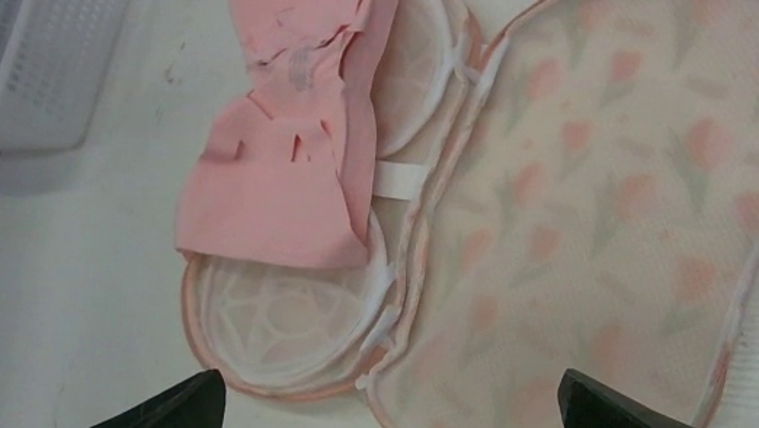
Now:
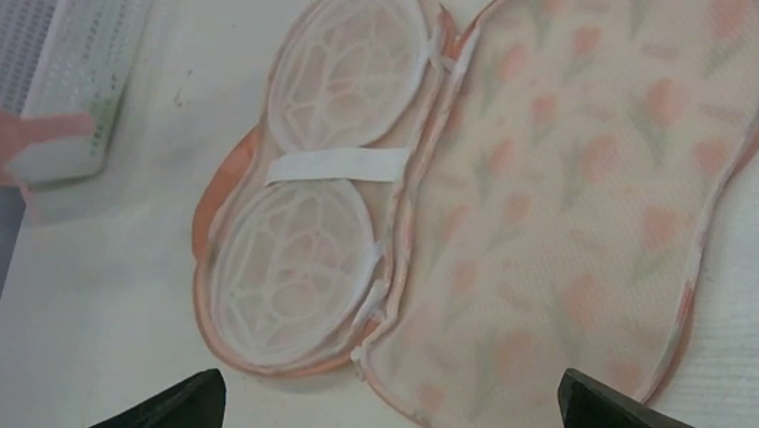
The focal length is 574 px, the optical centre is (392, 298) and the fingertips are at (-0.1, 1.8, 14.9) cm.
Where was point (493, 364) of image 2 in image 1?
[512, 410]
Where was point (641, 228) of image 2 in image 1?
[677, 279]
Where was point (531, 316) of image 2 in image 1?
[555, 363]
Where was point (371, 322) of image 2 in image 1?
[379, 349]
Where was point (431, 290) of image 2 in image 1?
[446, 322]
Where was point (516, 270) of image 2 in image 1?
[541, 310]
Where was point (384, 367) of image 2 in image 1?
[392, 400]
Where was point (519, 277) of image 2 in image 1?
[544, 318]
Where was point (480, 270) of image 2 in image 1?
[501, 306]
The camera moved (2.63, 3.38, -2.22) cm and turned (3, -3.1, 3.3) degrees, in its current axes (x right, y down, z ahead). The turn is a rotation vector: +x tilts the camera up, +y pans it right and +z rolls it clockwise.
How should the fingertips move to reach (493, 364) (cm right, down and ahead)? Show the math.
Same point in image 1: (512, 410)
Lens distortion: small
Without the rotation = (512, 410) rotated by (-3, 3.1, -3.3) degrees = (554, 435)
Shift in y = 435 − 364 = 71 px
Pixels from centre = 435 − 298 = 137 px
Depth = (focal length × move down − pixels from centre × move ahead) ÷ shift = (574 × 3.38 − 137 × (-2.22)) ÷ 71 = (1940.12 − (-304.14)) ÷ 71 = 2244.26 ÷ 71 = 31.6 cm
Right of the camera = (x − centre x) × depth ÷ focal length = (493 − 392) × 31.6 ÷ 574 = 5.6 cm
Down from the camera = (y − centre y) × depth ÷ focal length = (364 − 298) × 31.6 ÷ 574 = 3.6 cm
From the fingertips = (right, down, depth) − fingertips = (5.6, 3.6, 31.6) − (-0.1, 1.8, 14.9) = (5.7, 1.8, 16.7) cm
Between the fingers? no
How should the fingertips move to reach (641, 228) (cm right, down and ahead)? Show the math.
Same point in image 1: (677, 279)
Lens distortion: small
Without the rotation = (677, 279) rotated by (-3, 3.1, -3.3) degrees = (716, 291)
Shift in x = 716 − 641 = 75 px
Pixels from centre = 716 − 392 = 324 px
Depth = (focal length × move right − pixels from centre × move ahead) ÷ shift = (574 × 2.63 − 324 × (-2.22)) ÷ 75 = (1509.62 − (-719.28)) ÷ 75 = 2228.9 ÷ 75 = 29.7 cm
Right of the camera = (x − centre x) × depth ÷ focal length = (641 − 392) × 29.7 ÷ 574 = 12.9 cm
Down from the camera = (y − centre y) × depth ÷ focal length = (228 − 298) × 29.7 ÷ 574 = -3.6 cm
From the fingertips = (right, down, depth) − fingertips = (12.9, -3.6, 29.7) − (-0.1, 1.8, 14.9) = (13.0, -5.4, 14.8) cm
Between the fingers? no
